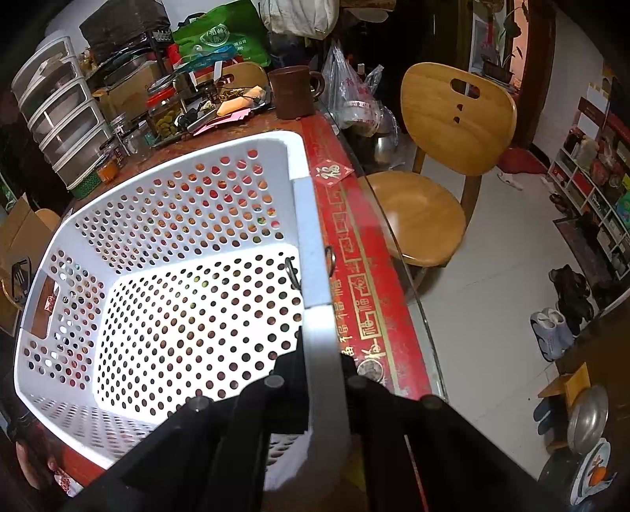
[request] For this image, determine the depth of the spot at (x=495, y=280).
1. 977 mm 2. 601 mm
[reply] 1.
[request] For this image, determine the depth of the spot at (x=497, y=216).
1. 3690 mm 2. 2529 mm 3. 1188 mm 4. 1733 mm
[reply] 3.
[request] For this image, determine the depth of the spot at (x=206, y=197).
1. 189 mm 2. 561 mm 3. 326 mm
[reply] 1.
[request] For this image, determine the depth of the spot at (x=369, y=240).
1. 461 mm 2. 846 mm 3. 251 mm
[reply] 3.
[request] For this image, determine the depth of the spot at (x=154, y=90).
1. 66 mm 2. 121 mm 3. 222 mm 4. 407 mm
[reply] 4.
